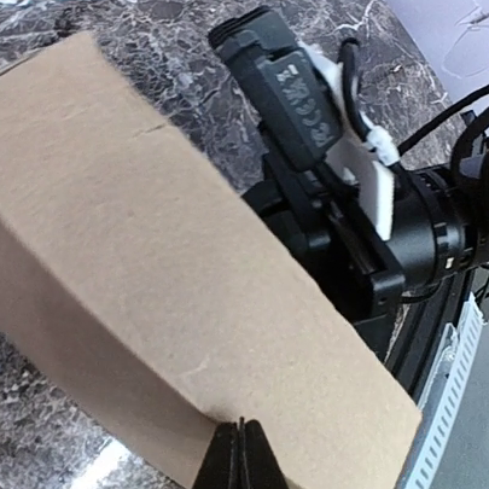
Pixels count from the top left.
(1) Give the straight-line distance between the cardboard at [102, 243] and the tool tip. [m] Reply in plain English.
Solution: Measured from the fingertips, the cardboard at [102, 243] is 0.059 meters away.
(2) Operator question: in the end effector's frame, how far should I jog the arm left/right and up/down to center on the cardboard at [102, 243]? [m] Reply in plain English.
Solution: The sideways and vertical offset from the gripper's axis to the cardboard at [102, 243] is 0.035 meters to the left and 0.040 meters up.
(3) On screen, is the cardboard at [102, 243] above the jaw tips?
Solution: Yes.
